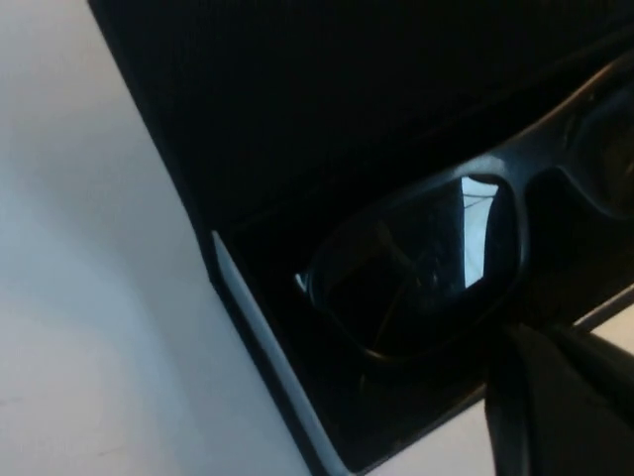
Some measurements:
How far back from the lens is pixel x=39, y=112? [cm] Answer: About 21.3 cm
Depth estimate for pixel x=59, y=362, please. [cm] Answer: About 18.2 cm
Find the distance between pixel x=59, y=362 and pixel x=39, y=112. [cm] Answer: About 9.0 cm
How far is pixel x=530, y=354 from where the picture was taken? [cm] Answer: About 9.8 cm
